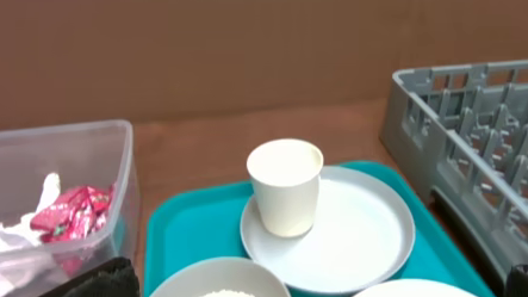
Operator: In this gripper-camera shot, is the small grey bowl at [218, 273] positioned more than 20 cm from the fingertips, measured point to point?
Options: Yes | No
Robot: Yes
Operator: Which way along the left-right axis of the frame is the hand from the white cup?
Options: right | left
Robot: right
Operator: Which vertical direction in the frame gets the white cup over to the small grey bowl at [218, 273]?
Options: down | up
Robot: down
